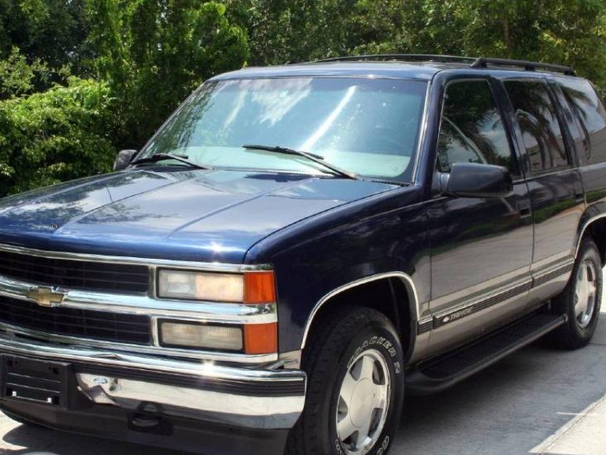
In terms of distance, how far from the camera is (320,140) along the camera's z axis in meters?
5.13

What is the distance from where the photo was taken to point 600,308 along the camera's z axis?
27.0 feet

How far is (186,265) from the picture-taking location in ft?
12.5

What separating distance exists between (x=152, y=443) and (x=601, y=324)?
5013 millimetres

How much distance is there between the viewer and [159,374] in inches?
150

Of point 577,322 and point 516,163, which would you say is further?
point 577,322

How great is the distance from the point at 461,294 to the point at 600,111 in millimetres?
3154

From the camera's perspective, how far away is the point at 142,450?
4.93 m

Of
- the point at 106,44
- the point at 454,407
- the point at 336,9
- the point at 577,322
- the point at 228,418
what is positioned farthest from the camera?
the point at 336,9

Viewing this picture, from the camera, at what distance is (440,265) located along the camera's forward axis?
16.2 feet

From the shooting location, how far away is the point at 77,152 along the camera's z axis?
42.4 feet

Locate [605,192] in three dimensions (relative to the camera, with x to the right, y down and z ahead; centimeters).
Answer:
(223, -26, 719)

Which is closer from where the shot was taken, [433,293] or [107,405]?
[107,405]

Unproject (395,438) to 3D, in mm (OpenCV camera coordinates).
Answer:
(490, 1117, 5108)

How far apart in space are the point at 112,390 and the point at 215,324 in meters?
0.52

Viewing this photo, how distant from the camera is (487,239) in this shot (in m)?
5.39

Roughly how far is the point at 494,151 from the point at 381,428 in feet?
6.59

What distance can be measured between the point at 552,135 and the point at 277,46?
11.8 m

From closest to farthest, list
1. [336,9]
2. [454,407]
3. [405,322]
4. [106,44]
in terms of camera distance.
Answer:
[405,322] < [454,407] < [106,44] < [336,9]

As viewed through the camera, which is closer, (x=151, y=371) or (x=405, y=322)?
(x=151, y=371)

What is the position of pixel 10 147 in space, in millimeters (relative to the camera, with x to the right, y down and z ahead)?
(-3757, -1020, 12298)

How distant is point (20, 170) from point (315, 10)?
7744mm

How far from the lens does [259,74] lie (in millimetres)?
5853
